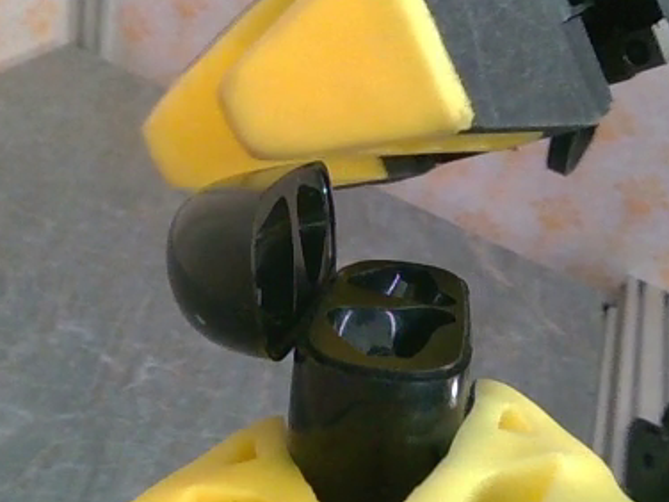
Question: Checking: how far is the black charging case at (379, 374) from my camera right now in mm?
Answer: The black charging case at (379, 374) sits about 76 mm away.

Question: Checking: how far is the surface at (435, 276) from my camera right now in mm?
Answer: The surface at (435, 276) sits about 95 mm away.

Question: Checking: how far is the surface at (550, 294) from my camera right now in mm?
Answer: The surface at (550, 294) sits about 728 mm away.

Question: Checking: how far is the surface at (200, 146) from my camera right now in mm?
Answer: The surface at (200, 146) sits about 151 mm away.

